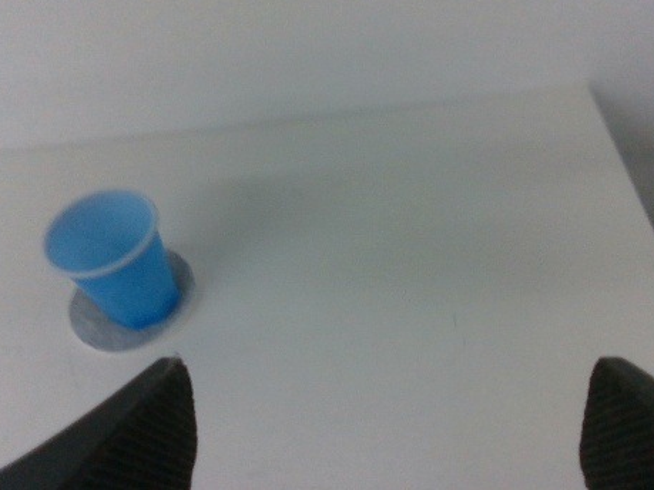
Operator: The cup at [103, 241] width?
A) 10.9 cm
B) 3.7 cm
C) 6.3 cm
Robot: C) 6.3 cm
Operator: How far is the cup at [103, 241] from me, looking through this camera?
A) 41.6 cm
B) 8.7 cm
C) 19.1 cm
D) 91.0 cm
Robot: A) 41.6 cm
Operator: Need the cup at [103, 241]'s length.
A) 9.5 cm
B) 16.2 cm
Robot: A) 9.5 cm
